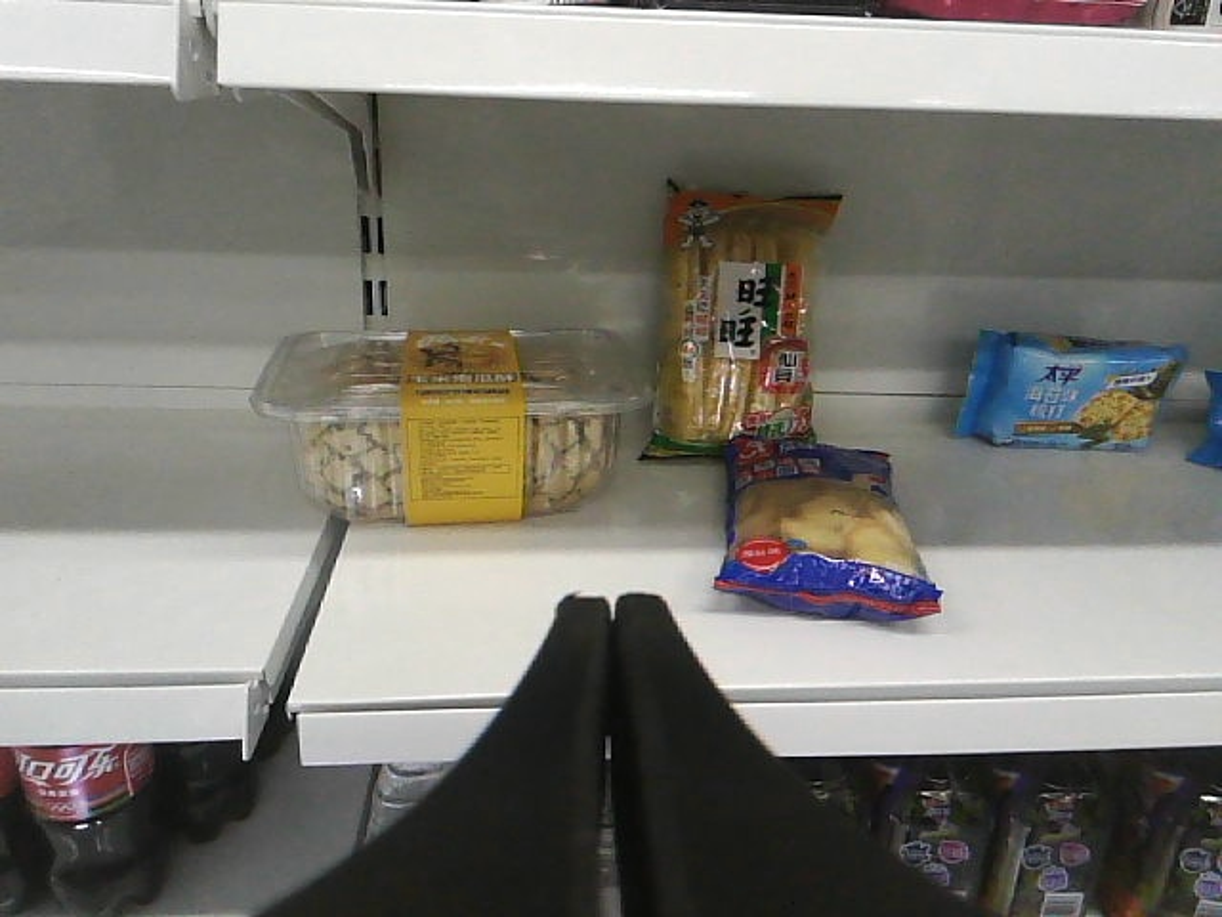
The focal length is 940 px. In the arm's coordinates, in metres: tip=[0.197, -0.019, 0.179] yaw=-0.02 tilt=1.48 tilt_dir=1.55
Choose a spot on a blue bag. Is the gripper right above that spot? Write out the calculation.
Blue bag: at (829, 526)
Spot straight below the gripper: below the picture
Offset right in the picture ≈ 0.142 m
Offset up in the picture ≈ 0.368 m
Picture right, in the arm's axes = (cos(yaw), sin(yaw)) = (cos(-0.02), sin(-0.02)) = (1.000, -0.020)
Picture up, in the arm's axes = (-sin(yaw), cos(yaw)) = (0.020, 1.000)
Move = offset right × picture right + offset up × picture up = 0.142 × (1.000, -0.020) + 0.368 × (0.020, 1.000) = (0.149, 0.365) m
Target = tip + move = (0.197, -0.019) + (0.149, 0.365) = (0.346, 0.346) m
Distance to move = √(0.149² + 0.365²) = 0.394 m
Lined up (within 0.02 m)? 0.394 ≥ 0.02, so no
